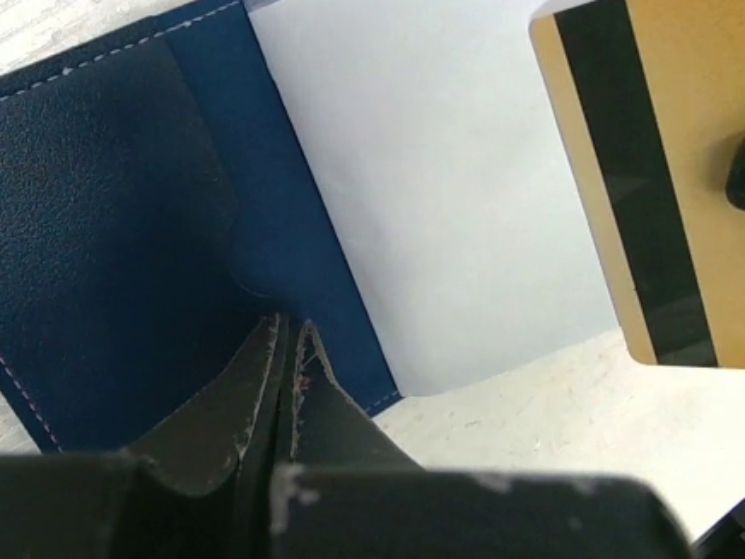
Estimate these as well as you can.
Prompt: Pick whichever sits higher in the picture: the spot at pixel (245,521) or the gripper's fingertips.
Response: the gripper's fingertips

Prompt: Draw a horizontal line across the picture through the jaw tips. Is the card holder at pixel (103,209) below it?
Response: no

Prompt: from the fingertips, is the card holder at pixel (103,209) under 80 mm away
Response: yes

